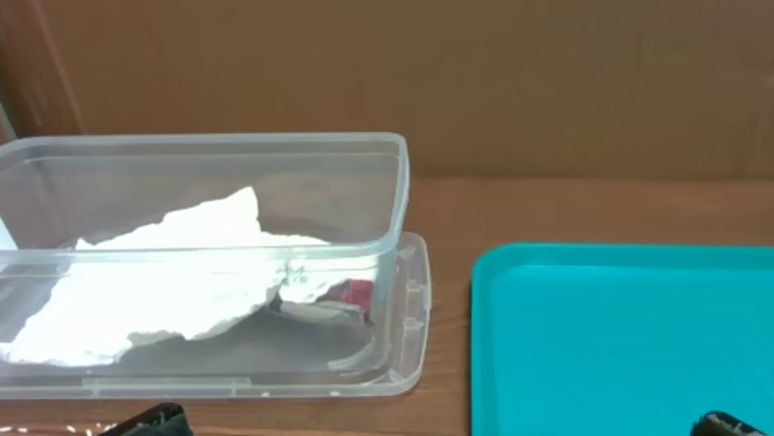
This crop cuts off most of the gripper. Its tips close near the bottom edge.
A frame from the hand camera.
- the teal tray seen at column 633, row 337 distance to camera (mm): 366
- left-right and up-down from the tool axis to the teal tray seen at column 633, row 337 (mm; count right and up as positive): [132, -144]
